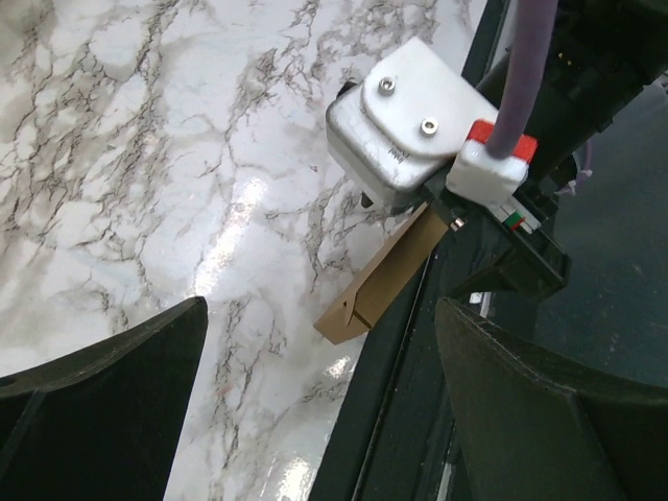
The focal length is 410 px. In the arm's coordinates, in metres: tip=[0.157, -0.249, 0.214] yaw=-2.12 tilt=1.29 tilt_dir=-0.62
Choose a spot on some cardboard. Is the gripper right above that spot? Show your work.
Cardboard: pixel (362, 303)
Where the gripper would land: (265, 375)
Offset right in the image: about 0.053 m
Offset up in the image: about 0.037 m
Image right, in the arm's axes = (cos(yaw), sin(yaw)) = (cos(-2.12), sin(-2.12)) = (-0.522, -0.853)
Image up, in the arm's axes = (-sin(yaw), cos(yaw)) = (0.853, -0.522)
Move = offset right * image right + offset up * image up = 0.053 * (-0.522, -0.853) + 0.037 * (0.853, -0.522) = (0.004, -0.065) m
Goal = tip + move = (0.157, -0.249) + (0.004, -0.065) = (0.161, -0.314) m
Length of the move = sqrt(0.004^2 + (-0.065)^2) = 0.065 m
Lined up (within 0.02 m)? 0.065 >= 0.02, so no
